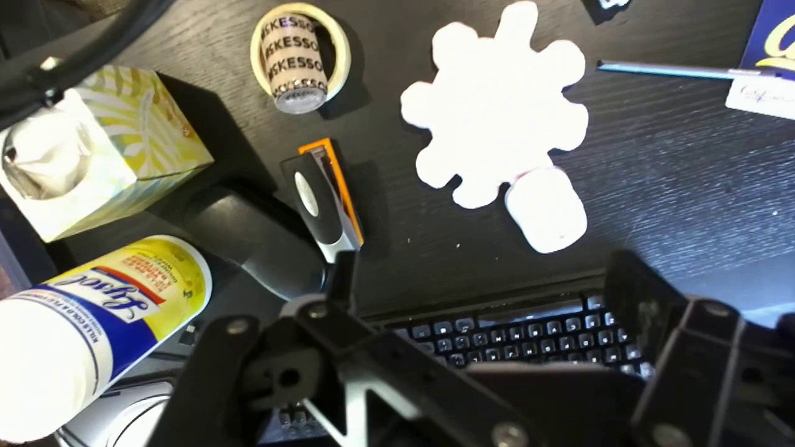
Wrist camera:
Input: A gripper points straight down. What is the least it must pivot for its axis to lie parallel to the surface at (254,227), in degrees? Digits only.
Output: 88
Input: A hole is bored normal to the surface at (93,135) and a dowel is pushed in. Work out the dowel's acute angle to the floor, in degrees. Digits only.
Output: 73
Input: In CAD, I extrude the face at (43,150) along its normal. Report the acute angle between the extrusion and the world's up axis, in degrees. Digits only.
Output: 14
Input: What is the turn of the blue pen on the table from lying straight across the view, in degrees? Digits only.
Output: 4
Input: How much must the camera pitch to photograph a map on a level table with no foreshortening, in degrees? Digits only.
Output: 16
